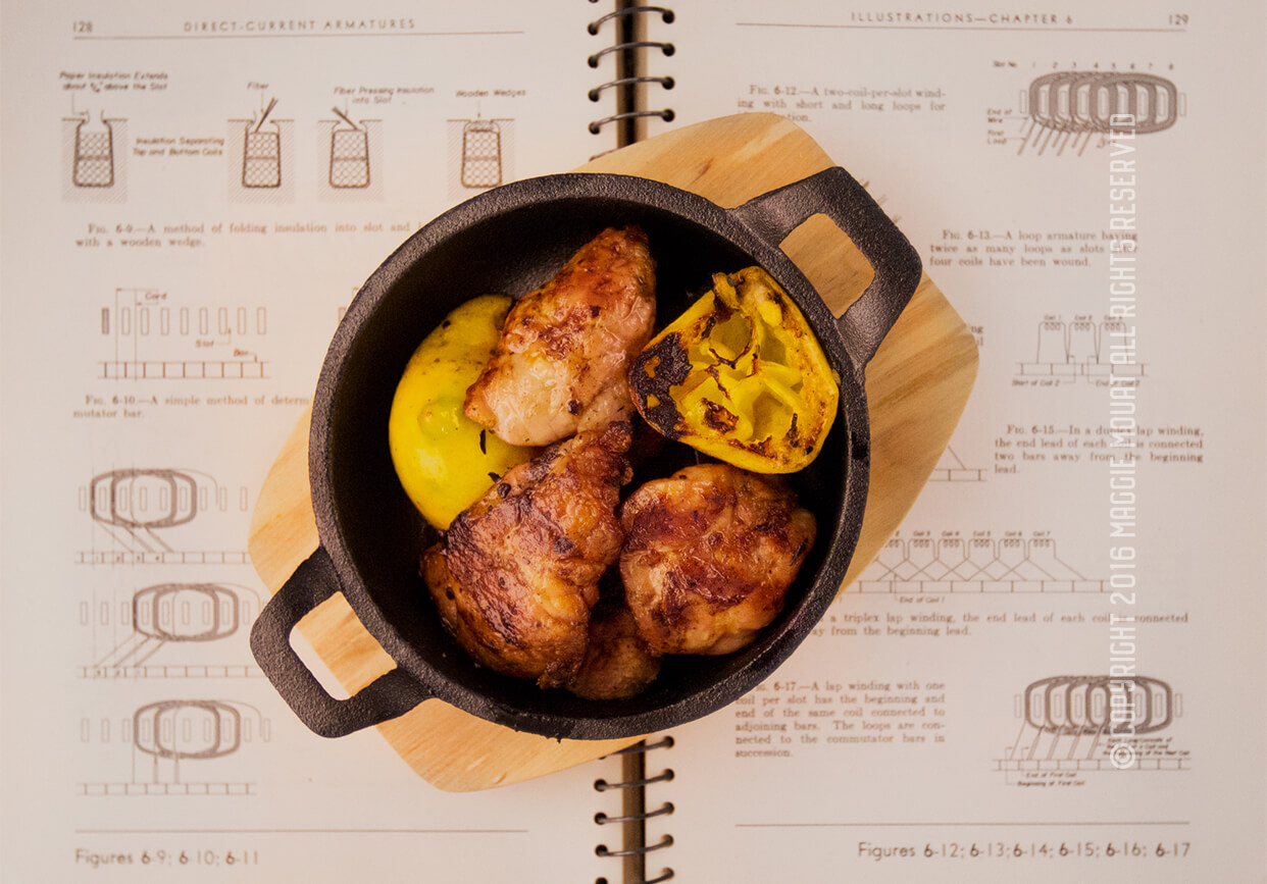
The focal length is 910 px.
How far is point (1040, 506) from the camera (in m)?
0.32
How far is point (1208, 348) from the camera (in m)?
0.33
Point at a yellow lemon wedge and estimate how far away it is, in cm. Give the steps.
Pixel: (441, 422)
Opposite edges: (436, 526), (469, 301)
Size in the image = √((469 - 436)² + (526 - 301)²) = 227 px
Actual size ≈ 6.6 cm
Depth = focal length × actual size / size in the image = 910 × 6.6 / 227 = 26.5 cm
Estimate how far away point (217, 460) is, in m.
0.32
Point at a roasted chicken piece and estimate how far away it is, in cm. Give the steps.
Pixel: (535, 559)
Opposite edges: (482, 663), (618, 422)
Size in the image = √((618 - 482)² + (663 - 422)²) = 277 px
Actual size ≈ 7.5 cm
Depth = focal length × actual size / size in the image = 910 × 7.5 / 277 = 24.6 cm
